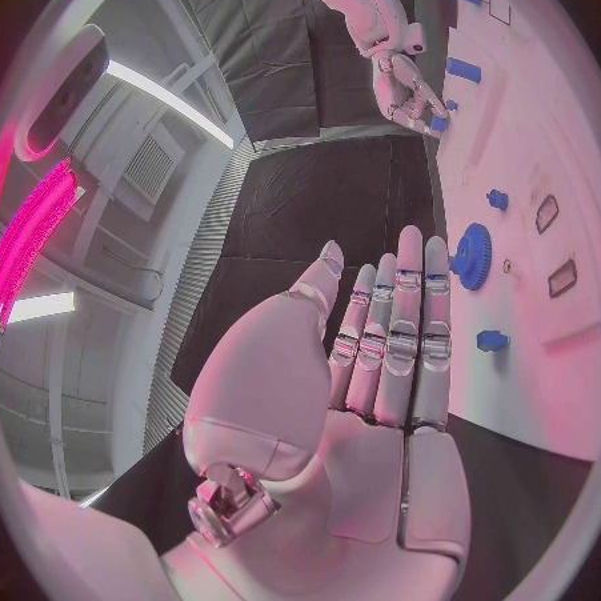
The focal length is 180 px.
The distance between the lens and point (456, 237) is eight inches.
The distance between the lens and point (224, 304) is forty inches.
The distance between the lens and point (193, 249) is fifty-five inches.
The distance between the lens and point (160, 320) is fifty-four inches.
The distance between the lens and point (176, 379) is forty inches.
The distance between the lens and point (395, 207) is twenty-seven inches.
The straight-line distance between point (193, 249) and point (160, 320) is twenty-four inches.
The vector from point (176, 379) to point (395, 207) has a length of sixty inches.
